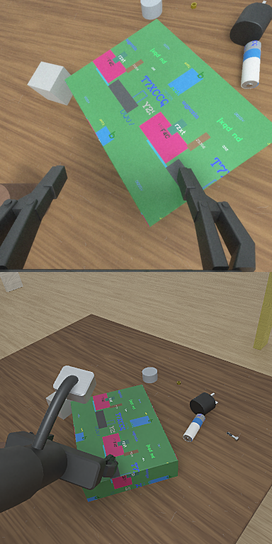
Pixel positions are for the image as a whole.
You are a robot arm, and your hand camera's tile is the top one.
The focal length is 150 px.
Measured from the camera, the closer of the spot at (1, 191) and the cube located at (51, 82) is the spot at (1, 191).
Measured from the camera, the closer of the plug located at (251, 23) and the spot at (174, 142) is the spot at (174, 142).
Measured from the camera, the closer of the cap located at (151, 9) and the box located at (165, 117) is the box.
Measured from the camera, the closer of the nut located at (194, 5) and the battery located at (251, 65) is the battery.
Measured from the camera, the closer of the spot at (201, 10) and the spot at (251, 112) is the spot at (251, 112).
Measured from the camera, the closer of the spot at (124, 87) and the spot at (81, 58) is the spot at (124, 87).
